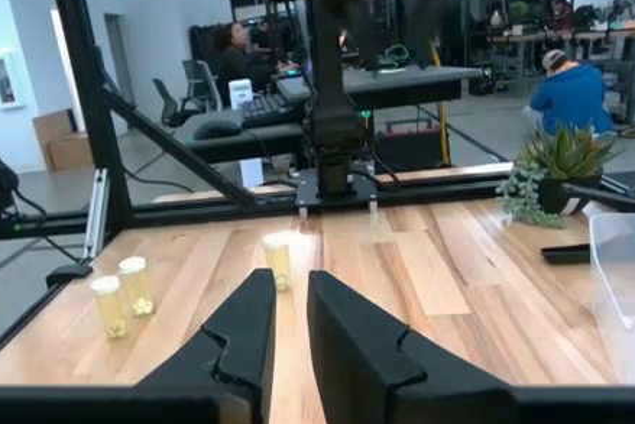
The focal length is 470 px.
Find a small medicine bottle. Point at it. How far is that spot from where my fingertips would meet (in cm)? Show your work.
Where the fingertips would meet: pixel (297, 286), depth ≈ 10.9 cm
Small medicine bottle: pixel (104, 285), depth ≈ 46.6 cm
Ahead = object depth - fingertip depth = 46.6 - 10.9 = 35.7 cm
Right of the fingertips ≈ -15.6 cm
Down from the fingertips ≈ 6.0 cm
Total distance = sqrt(ahead^2 + right^2 + down^2) = sqrt(35.7^2 + (-15.6)^2 + 6.0^2) = 39.4 cm
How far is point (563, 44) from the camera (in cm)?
394.7
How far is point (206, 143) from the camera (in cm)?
114.1
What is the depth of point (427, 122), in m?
2.116
